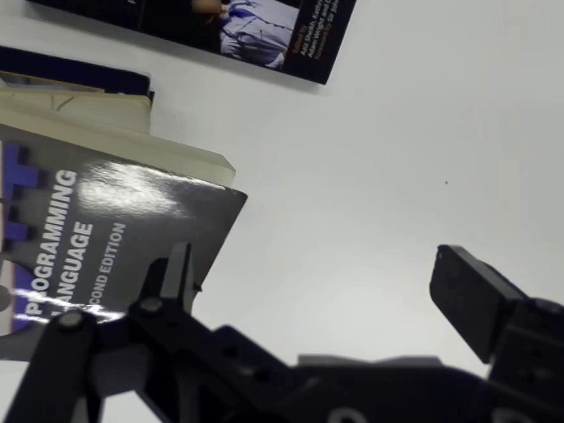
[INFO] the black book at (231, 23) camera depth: 317 millimeters.
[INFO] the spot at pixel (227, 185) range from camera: 241 millimeters.
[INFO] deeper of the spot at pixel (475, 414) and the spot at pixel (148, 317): The spot at pixel (148, 317).
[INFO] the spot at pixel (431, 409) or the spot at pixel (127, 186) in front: The spot at pixel (431, 409).
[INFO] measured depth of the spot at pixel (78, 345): 94 millimeters.
